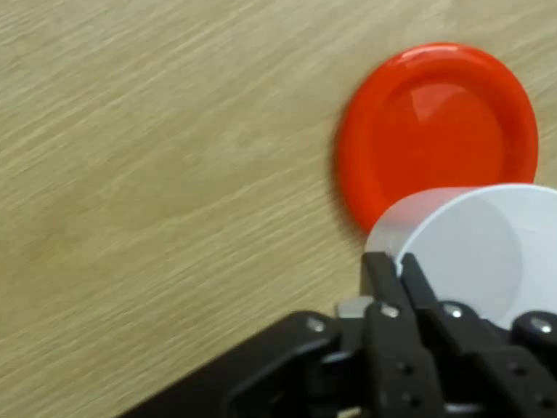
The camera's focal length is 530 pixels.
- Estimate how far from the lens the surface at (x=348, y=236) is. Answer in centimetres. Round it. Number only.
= 33
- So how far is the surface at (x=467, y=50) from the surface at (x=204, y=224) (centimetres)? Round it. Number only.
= 19
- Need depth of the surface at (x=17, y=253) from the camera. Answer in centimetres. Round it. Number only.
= 29
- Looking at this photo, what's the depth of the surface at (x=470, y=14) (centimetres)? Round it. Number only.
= 33
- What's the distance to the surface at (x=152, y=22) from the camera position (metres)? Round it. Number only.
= 0.29
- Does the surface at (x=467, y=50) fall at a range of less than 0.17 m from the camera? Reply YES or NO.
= NO
